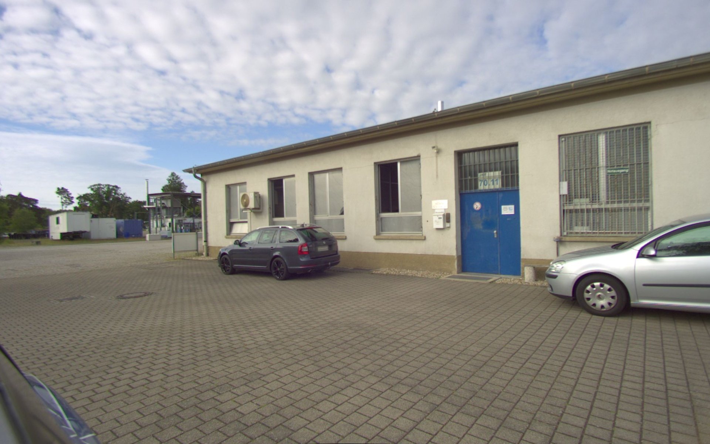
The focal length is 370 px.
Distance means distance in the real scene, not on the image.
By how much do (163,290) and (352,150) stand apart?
6948 millimetres

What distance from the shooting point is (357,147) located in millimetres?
11871

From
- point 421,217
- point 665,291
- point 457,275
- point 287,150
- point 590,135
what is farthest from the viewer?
point 287,150

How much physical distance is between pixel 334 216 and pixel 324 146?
230 centimetres

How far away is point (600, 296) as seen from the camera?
5413 mm

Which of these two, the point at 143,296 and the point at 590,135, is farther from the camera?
the point at 143,296

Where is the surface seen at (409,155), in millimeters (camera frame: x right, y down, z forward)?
(1726, -1826, 10634)

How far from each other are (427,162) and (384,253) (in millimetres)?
2922

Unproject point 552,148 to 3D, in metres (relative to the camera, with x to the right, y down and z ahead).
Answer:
(4.56, -1.58, 8.30)

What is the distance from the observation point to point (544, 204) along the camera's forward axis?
842 centimetres

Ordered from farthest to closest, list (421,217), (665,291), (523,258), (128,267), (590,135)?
(128,267) → (421,217) → (523,258) → (590,135) → (665,291)

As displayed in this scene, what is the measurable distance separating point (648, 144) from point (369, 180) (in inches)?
273

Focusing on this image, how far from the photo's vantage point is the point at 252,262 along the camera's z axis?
10.8 metres

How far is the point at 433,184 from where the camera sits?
10.2 metres

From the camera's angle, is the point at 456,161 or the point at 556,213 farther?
the point at 456,161

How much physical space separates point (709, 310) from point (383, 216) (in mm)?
7867

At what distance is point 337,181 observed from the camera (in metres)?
12.7

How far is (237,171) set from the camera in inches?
632

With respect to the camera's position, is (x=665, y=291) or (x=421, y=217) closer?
(x=665, y=291)

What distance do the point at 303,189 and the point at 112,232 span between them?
1978 inches

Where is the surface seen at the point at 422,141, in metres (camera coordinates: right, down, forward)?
(2.05, -2.17, 10.37)

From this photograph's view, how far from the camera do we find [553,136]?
8.31m

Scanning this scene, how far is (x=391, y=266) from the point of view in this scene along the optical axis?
11108mm
